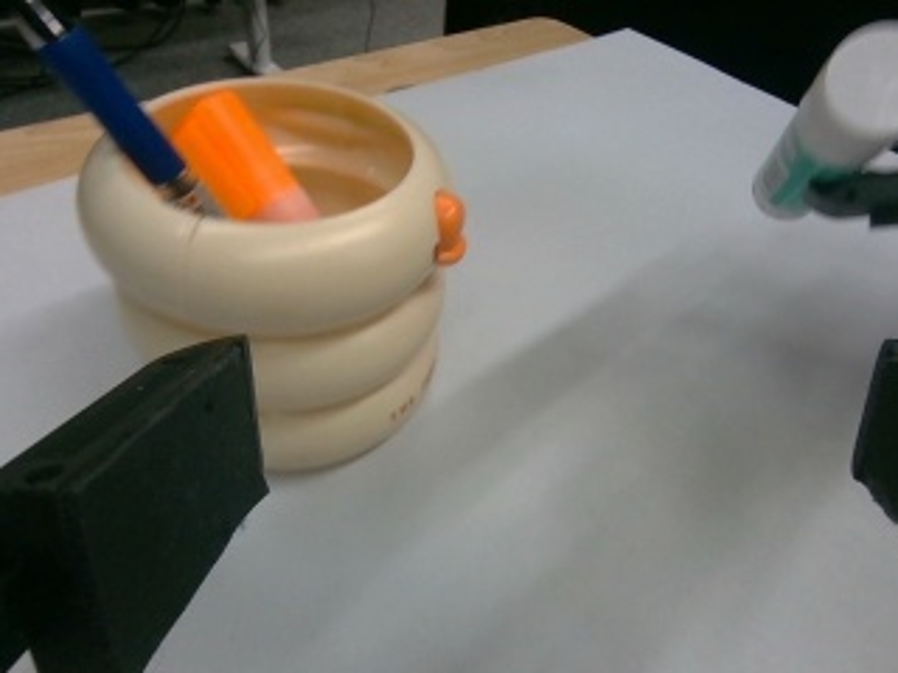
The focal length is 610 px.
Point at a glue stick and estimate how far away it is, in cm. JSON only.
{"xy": [868, 102], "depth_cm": 15.5}
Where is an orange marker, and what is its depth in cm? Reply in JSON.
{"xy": [225, 147], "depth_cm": 19.0}
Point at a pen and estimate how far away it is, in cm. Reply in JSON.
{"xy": [68, 49], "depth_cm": 13.7}
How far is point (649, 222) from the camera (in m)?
0.353
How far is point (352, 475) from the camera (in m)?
0.214
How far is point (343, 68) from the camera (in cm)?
47.8
